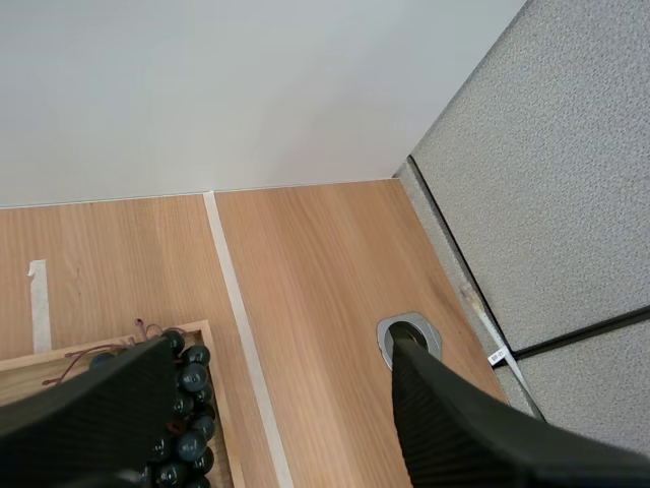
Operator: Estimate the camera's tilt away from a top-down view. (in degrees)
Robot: 35
